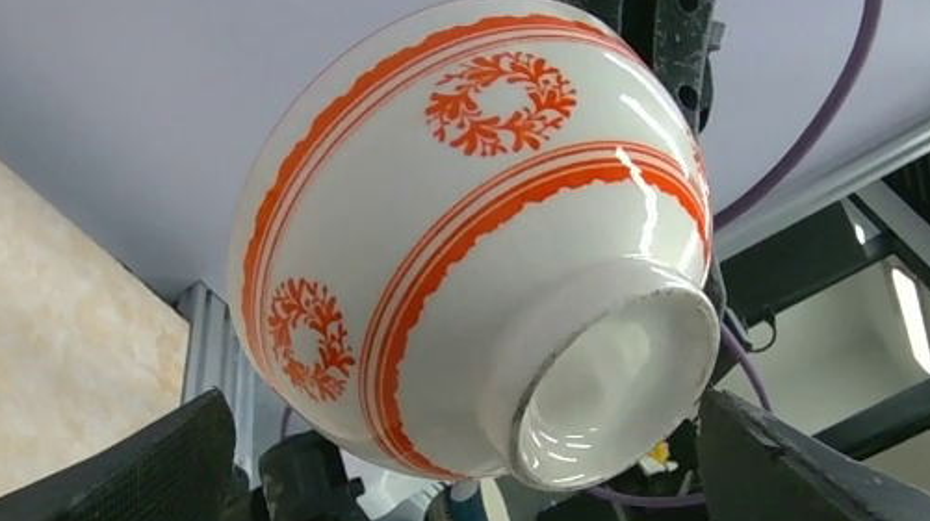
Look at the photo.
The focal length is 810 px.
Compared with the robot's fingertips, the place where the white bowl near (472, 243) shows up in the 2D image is higher.
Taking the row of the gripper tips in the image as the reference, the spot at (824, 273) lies above it.
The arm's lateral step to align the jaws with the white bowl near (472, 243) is 1 millimeter to the right.
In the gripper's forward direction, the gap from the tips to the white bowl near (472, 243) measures 20 millimeters.
